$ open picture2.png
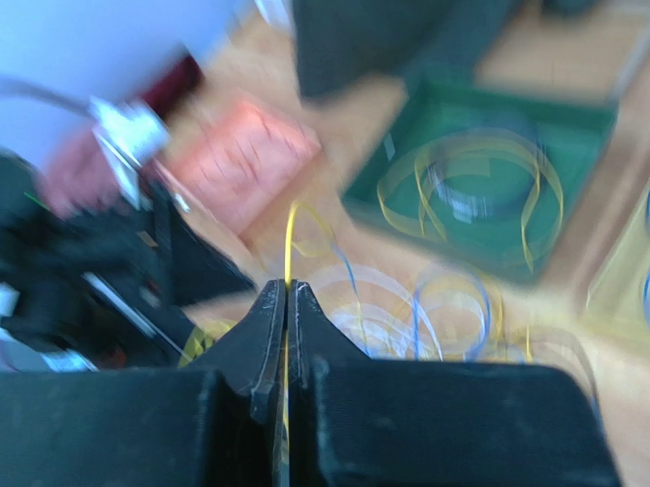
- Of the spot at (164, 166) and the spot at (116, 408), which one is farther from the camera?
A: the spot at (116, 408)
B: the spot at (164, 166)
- B
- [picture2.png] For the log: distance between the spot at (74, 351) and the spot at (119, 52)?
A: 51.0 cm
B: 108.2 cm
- A
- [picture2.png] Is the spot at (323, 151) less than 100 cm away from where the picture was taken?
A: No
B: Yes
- B
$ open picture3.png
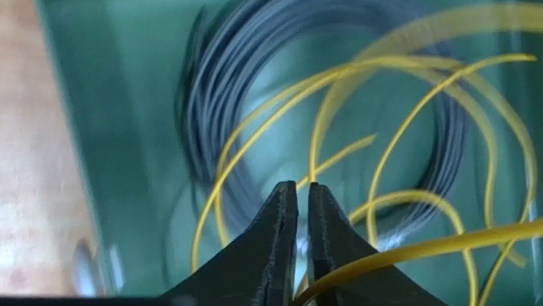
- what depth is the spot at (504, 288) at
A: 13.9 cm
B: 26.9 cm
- B
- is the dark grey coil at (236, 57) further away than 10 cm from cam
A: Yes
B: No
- A
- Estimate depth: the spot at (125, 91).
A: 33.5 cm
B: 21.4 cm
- B
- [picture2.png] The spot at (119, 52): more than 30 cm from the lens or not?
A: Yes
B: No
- A
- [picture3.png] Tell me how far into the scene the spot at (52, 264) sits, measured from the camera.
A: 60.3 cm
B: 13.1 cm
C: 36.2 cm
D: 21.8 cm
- D
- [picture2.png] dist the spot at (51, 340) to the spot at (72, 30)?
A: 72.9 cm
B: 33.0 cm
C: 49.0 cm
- C
